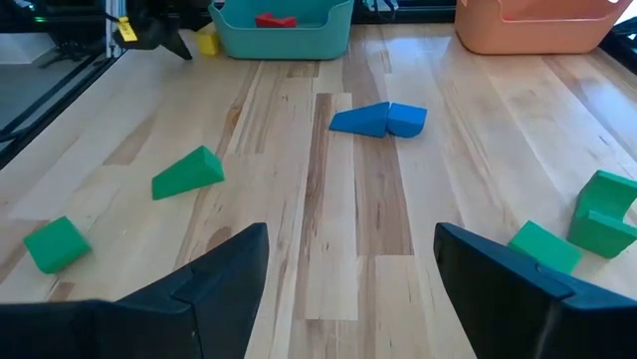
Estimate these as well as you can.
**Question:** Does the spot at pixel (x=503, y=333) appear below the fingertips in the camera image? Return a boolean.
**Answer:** True.

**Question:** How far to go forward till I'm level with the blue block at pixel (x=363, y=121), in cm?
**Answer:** Around 24.5 cm.

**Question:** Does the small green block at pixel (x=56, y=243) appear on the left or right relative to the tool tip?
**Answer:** Left.

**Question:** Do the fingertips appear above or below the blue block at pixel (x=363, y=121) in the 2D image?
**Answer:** Below.

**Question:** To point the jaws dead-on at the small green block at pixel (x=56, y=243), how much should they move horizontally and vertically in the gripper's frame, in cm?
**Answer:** 21.1 cm to the left / 7.2 cm down.

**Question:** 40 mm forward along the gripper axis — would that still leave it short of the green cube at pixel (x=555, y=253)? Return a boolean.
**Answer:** True

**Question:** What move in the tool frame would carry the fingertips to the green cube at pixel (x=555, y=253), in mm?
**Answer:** 145 mm to the right / 66 mm down / 90 mm forward.

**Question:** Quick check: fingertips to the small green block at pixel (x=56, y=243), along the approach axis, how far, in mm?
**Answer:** Around 111 mm.

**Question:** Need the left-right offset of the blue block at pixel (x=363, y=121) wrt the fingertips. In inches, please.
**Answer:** 1.2 in to the right.

